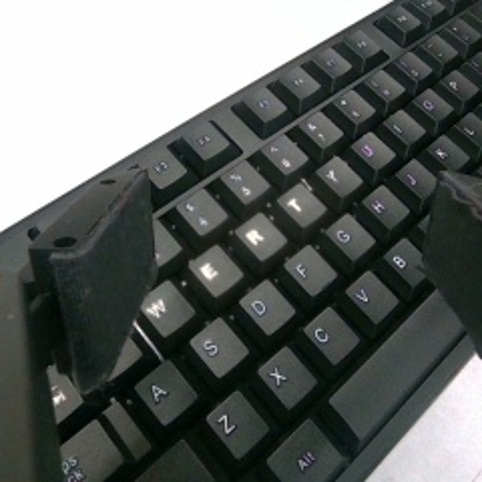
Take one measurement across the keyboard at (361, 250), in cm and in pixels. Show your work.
Actual size: about 13.1 cm
Opposite edges: (259, 78), (443, 387)
Size in the image = sqrt((443 - 259)^2 + (387 - 78)^2) = 360 px
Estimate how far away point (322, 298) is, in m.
0.14
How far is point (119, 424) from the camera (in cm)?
11.7
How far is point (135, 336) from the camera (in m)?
0.13
